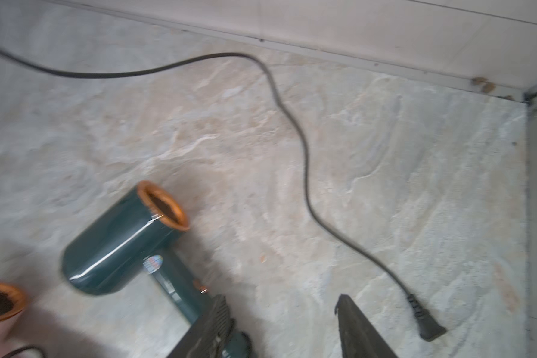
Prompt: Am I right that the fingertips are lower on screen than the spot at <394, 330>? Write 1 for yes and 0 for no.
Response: 0

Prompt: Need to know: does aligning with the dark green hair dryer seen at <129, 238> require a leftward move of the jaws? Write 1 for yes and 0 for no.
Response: 1

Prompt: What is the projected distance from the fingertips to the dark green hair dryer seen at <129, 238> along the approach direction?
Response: 0.104 m

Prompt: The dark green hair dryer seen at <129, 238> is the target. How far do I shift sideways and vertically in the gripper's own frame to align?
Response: 0.159 m left, then 0.050 m down

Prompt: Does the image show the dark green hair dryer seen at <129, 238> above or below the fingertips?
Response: above

